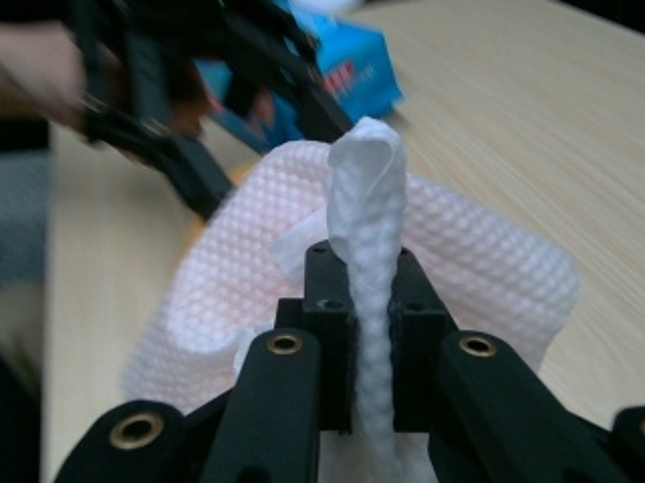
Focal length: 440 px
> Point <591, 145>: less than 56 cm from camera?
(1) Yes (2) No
(1) Yes
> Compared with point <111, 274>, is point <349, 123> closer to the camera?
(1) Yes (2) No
(1) Yes
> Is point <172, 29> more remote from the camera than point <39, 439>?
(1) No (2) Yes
(1) No
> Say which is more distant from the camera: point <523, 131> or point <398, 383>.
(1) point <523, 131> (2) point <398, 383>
(1) point <523, 131>
